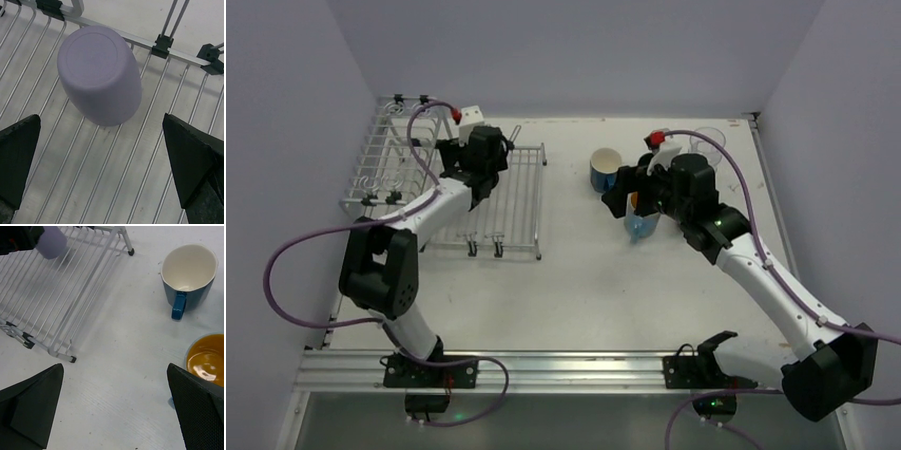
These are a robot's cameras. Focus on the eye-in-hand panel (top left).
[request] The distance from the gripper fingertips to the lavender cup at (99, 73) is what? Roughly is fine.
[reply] Close to 40 millimeters.
